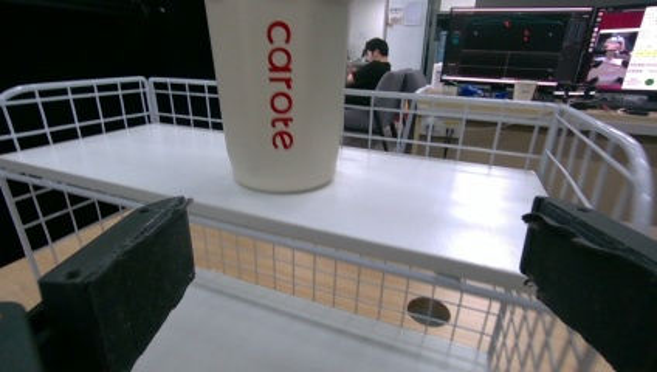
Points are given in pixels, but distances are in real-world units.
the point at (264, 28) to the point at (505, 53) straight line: 7 ft.
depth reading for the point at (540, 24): 6 ft.
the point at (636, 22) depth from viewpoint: 5 ft.
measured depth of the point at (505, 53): 6 ft.
